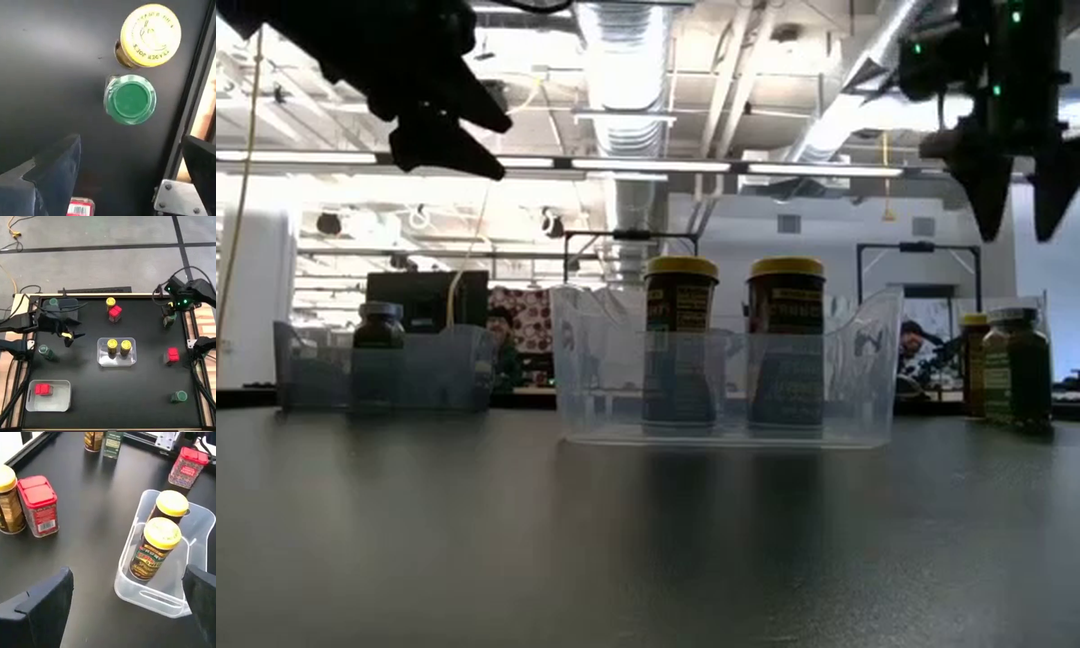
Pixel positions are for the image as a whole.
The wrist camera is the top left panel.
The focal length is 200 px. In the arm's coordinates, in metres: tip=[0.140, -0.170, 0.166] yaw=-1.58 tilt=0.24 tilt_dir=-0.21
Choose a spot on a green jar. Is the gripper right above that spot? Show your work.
Green jar: pixel (129, 100)
Going straight down, the gripper lands at: (121, 120)
Error right in the picture ~ 0.007 m
Error up in the picture ~ 0.018 m
Picture right, in the arm's axes = (cos(yaw), sin(yaw)) = (cos(-1.58), sin(-1.58)) = (-0.009, -1.000)
Picture up, in the arm's axes = (-sin(yaw), cos(yaw)) = (1.000, -0.009)
Move = error right * picture right + error up * picture up = 0.007 * (-0.009, -1.000) + 0.018 * (1.000, -0.009) = (0.018, -0.007) m
Target = tip + move = (0.140, -0.170) + (0.018, -0.007) = (0.158, -0.177) m
Length of the move = sqrt(0.018**2 + (-0.007)**2) = 0.019 m
Lined up (within 0.02 m)? 0.019 < 0.02, so yes
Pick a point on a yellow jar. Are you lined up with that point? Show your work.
Yellow jar: pixel (149, 36)
Going straight down, the gripper lands at: (121, 120)
Error right in the picture ~ 0.023 m
Error up in the picture ~ 0.073 m
Picture right, in the arm's axes = (cos(yaw), sin(yaw)) = (cos(-1.58), sin(-1.58)) = (-0.009, -1.000)
Picture up, in the arm's axes = (-sin(yaw), cos(yaw)) = (1.000, -0.009)
Move = error right * picture right + error up * picture up = 0.023 * (-0.009, -1.000) + 0.073 * (1.000, -0.009) = (0.073, -0.024) m
Target = tip + move = (0.140, -0.170) + (0.073, -0.024) = (0.213, -0.194) m
Length of the move = sqrt(0.073**2 + (-0.024)**2) = 0.077 m
Lined up (within 0.02 m)? 0.077 >= 0.02, so no
